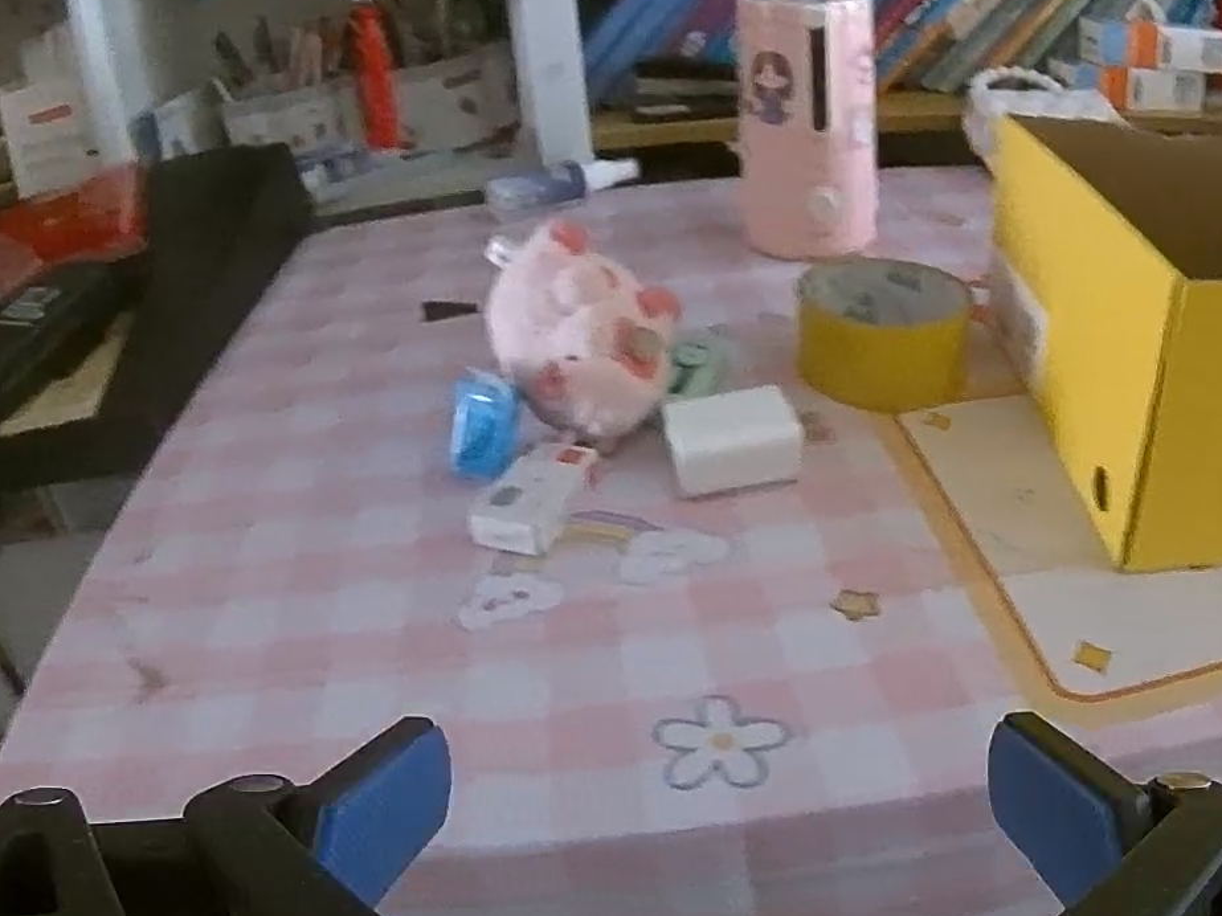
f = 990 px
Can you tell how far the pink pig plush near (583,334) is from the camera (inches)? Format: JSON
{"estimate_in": 15.8}
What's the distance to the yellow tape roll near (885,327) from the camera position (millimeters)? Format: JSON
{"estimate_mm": 432}
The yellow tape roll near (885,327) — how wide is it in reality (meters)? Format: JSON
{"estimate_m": 0.078}
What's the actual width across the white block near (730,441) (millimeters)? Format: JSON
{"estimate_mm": 53}
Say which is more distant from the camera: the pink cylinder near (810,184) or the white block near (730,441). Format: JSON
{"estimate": "pink cylinder"}
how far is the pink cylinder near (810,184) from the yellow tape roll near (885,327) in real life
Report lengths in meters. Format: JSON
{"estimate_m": 0.183}
